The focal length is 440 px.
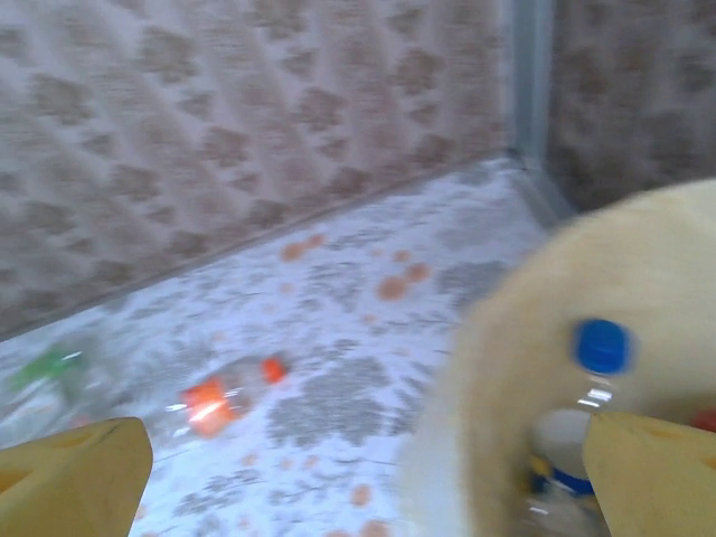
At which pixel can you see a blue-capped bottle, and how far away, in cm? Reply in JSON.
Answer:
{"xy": [597, 369], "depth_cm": 24.4}

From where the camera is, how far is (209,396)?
49.9 cm

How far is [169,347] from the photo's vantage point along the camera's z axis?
0.63 metres

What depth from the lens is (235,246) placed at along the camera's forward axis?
0.73m

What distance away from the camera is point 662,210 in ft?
0.69

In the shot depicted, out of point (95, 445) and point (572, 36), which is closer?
point (95, 445)

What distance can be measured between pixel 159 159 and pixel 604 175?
1.905ft

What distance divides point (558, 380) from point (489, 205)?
0.39m

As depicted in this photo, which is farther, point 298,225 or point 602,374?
point 298,225

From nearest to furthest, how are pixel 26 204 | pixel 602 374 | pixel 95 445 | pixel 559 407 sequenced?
pixel 95 445
pixel 602 374
pixel 559 407
pixel 26 204

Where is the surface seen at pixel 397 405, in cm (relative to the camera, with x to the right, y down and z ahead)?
(4.1, 15.4, 48.8)

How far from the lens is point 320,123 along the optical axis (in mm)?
615

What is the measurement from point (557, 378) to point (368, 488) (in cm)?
26.0

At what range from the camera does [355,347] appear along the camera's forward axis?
1.795 feet

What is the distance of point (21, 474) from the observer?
0.227 feet

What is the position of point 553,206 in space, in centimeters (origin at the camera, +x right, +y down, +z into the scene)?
(26.5, -8.5, 60.0)

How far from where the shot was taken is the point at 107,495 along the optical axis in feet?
0.26

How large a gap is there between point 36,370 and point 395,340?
496mm
